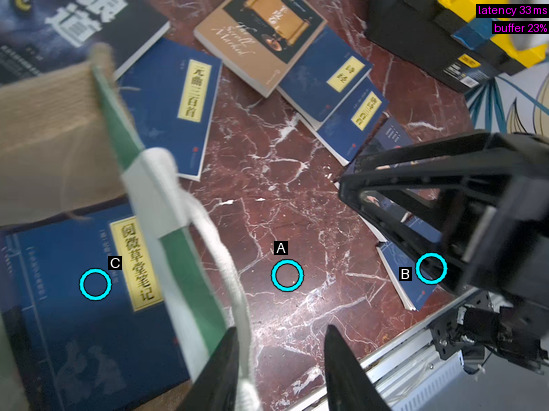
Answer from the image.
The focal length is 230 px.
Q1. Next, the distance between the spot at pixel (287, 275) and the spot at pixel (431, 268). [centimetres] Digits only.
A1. 27.1

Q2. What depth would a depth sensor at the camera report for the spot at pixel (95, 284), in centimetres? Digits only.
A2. 24.5

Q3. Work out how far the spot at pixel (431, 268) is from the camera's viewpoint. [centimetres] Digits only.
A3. 11.9

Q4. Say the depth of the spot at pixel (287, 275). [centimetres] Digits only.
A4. 37.2

